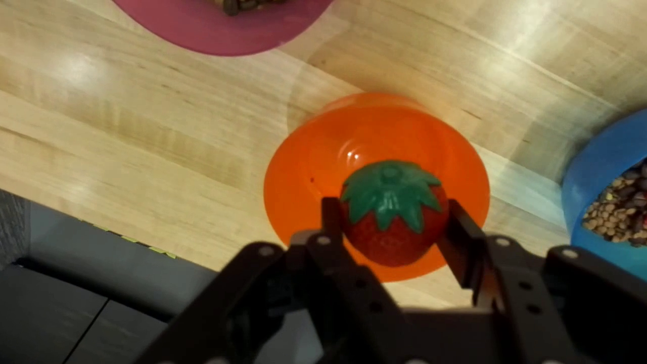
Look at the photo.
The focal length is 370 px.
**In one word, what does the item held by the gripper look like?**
strawberry

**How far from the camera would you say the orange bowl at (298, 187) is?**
Looking through the camera, the orange bowl at (298, 187) is about 0.243 meters away.

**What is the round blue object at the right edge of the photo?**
a bowl

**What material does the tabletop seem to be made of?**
light wood

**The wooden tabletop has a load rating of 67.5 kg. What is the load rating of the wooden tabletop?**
67.5 kg

